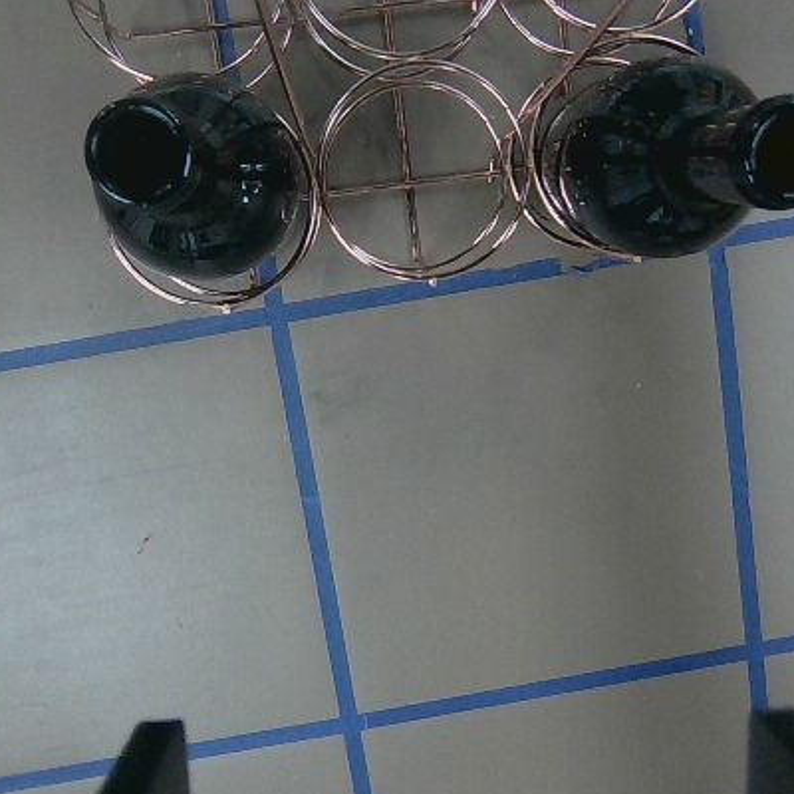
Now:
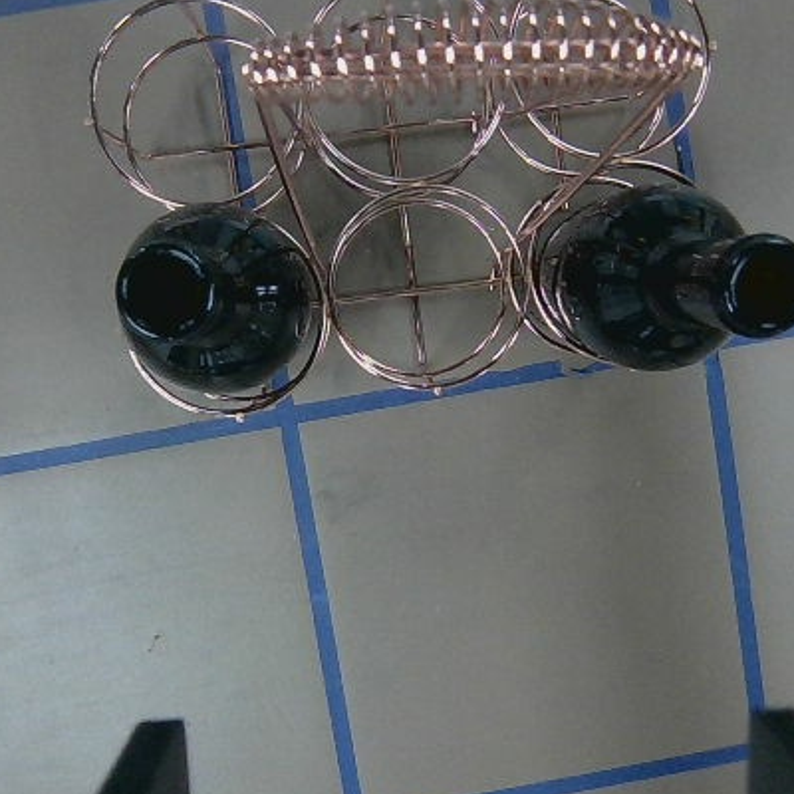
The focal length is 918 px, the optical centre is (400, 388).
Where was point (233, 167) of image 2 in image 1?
[217, 47]
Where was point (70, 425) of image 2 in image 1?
[51, 323]
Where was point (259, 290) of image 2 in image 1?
[243, 168]
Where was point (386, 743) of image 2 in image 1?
[378, 644]
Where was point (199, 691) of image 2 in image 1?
[190, 593]
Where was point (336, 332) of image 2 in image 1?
[327, 221]
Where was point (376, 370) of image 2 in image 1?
[369, 261]
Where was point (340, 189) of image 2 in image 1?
[331, 72]
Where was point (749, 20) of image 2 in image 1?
out of view
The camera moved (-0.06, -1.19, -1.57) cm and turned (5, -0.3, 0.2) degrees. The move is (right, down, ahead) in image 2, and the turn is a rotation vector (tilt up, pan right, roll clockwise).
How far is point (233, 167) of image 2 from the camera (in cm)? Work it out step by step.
Match in image 1: (217, 47)
Lens distortion: small
Without the rotation = (217, 47) rotated by (-5, 0.3, -0.2) degrees = (226, 136)
Shift in y = 136 − 167 = -31 px
Pixels from centre = 136 − 388 = -252 px
Depth = (focal length × move down − pixels from centre × move ahead) / shift = (918 × (-1.19) − (-252) × (-1.57)) / (-31) = (-1092.42 − 395.64) / (-31) = -1488.06 / (-31) = 48.0 cm
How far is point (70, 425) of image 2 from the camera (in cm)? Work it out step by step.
Match in image 1: (51, 323)
Lens distortion: small
Without the rotation = (51, 323) rotated by (-5, 0.3, -0.2) degrees = (57, 404)
Shift in y = 404 − 425 = -21 px
Pixels from centre = 404 − 388 = 16 px
Depth = (focal length × move down − pixels from centre × move ahead) / shift = (918 × (-1.19) − 16 × (-1.57)) / (-21) = (-1092.42 − (-25.12)) / (-21) = -1067.3 / (-21) = 50.8 cm
